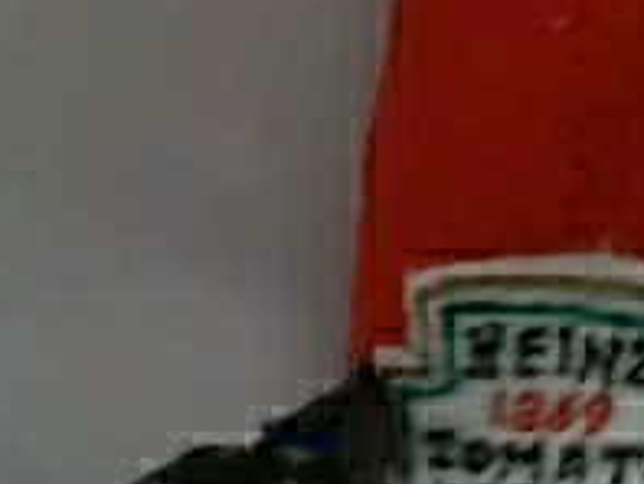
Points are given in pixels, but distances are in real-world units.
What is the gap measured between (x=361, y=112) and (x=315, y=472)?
0.096 m

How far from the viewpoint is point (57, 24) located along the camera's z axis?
204 millimetres

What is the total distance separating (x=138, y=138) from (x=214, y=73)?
0.78 inches

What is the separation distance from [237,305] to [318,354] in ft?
0.062

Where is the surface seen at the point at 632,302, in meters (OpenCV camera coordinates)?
(0.051, 0.010, 0.161)

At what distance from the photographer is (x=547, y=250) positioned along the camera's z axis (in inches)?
6.36

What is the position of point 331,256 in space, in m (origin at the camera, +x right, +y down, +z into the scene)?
(0.002, 0.003, 0.200)

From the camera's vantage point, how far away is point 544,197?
0.161m

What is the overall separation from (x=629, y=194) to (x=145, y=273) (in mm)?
96

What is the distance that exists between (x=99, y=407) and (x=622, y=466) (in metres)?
0.102

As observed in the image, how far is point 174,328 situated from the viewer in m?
0.204

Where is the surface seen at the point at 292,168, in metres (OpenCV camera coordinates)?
(-0.006, -0.015, 0.201)

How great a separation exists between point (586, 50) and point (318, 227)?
66mm

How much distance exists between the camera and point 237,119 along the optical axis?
203mm

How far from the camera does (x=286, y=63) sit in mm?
200

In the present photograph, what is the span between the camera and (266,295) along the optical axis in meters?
0.202

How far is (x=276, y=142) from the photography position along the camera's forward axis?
202 millimetres

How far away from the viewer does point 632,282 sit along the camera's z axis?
16.1 centimetres
